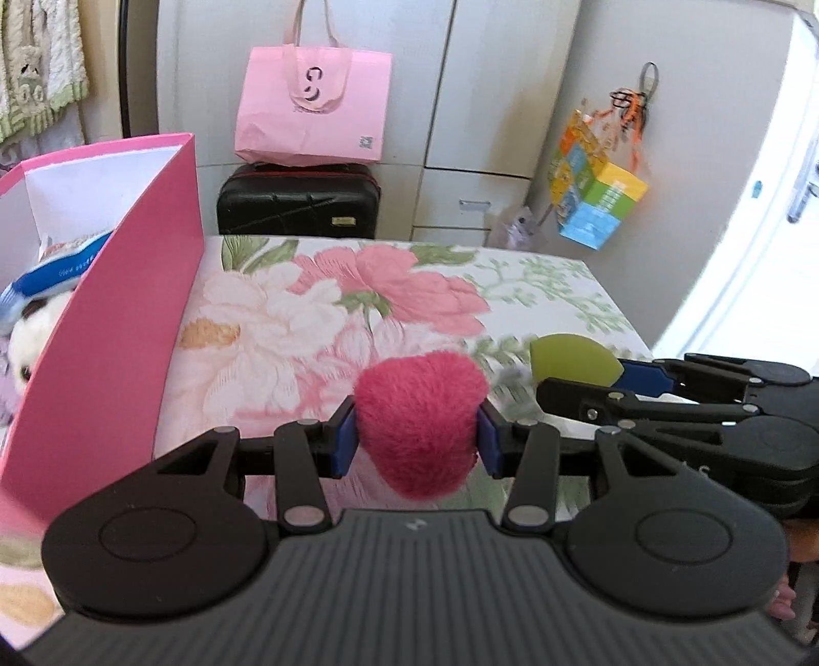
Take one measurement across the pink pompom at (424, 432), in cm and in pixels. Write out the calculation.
Actual size: about 5.5 cm
Edge pixels: (417, 355), (431, 498)
Size in the image = sqrt((431 - 417)^2 + (498 - 355)^2) = 144 px
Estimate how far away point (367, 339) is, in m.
0.267
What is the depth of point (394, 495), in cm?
18.5
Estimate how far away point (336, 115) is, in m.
0.694
